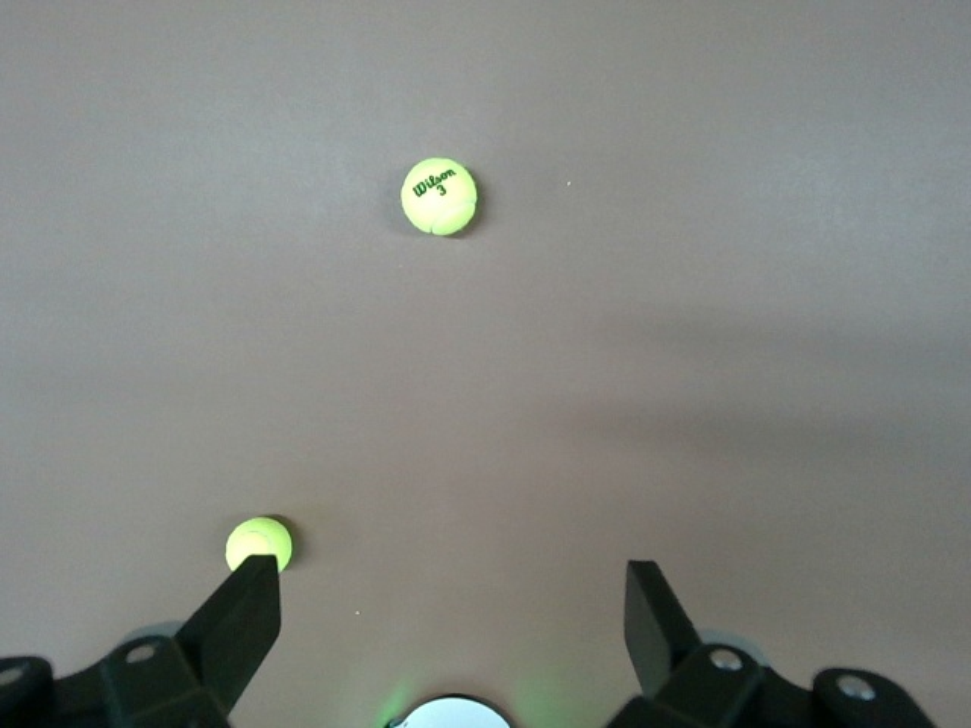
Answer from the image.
For the arm to point straight at the tennis ball at (440,196), its up/down shift in the gripper's own frame is 18.3 centimetres up.
Taken left-right from the claw, the tennis ball at (440,196) is located 3.4 centimetres left.
The distance between the lens and the tennis ball at (440,196) is 51.5 centimetres.
